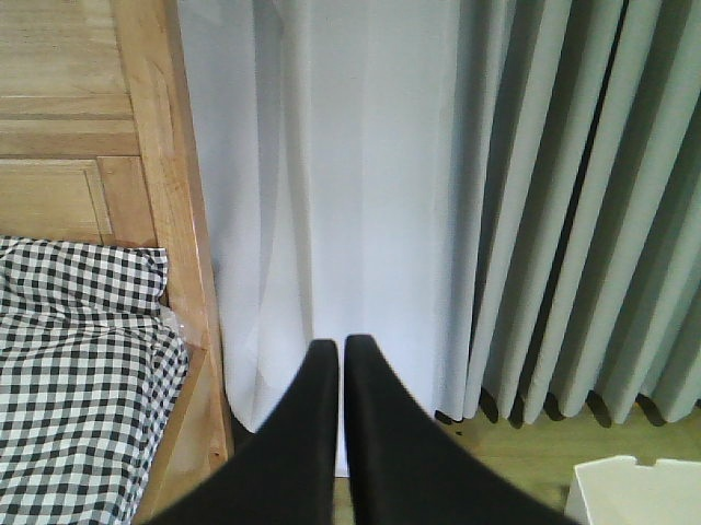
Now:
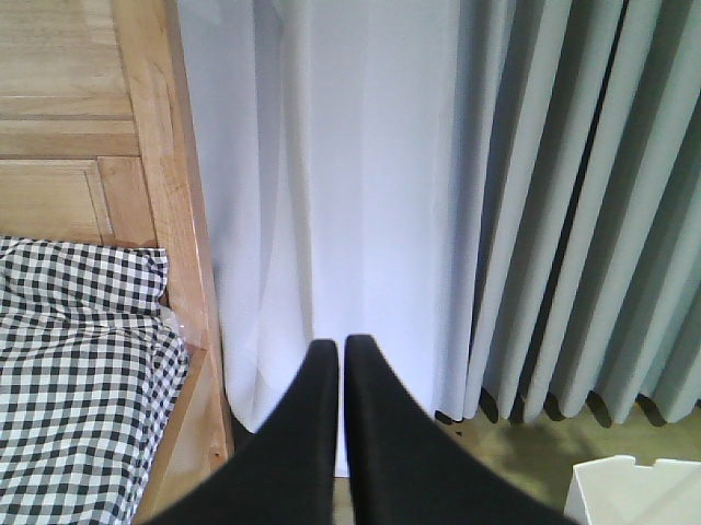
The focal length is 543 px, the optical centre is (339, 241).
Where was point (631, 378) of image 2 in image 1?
[631, 378]
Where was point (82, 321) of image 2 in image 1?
[82, 320]
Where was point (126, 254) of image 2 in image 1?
[126, 253]
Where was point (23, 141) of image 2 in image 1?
[23, 141]
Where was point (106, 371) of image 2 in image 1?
[106, 371]
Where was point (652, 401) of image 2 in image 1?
[652, 401]
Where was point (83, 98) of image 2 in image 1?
[83, 98]
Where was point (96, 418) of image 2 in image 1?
[96, 418]
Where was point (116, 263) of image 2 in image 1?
[116, 262]
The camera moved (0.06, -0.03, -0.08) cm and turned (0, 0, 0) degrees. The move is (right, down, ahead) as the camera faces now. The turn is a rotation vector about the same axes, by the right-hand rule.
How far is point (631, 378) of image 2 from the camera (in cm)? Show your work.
Same point in image 1: (631, 378)
Lens distortion: small
Corrected for the turn = (631, 378) rotated by (0, 0, 0) degrees = (631, 378)
Parallax in x = 631 − 631 = 0 px, too small to triangulate
Estimated depth ≈ 121.5 cm
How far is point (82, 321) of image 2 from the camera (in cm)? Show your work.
Same point in image 1: (82, 320)
Lens distortion: small
Corrected for the turn = (82, 320) rotated by (0, 0, 0) degrees = (82, 320)
Parallax in y = 320 − 321 = -1 px, too small to triangulate
Estimated depth ≈ 77.2 cm
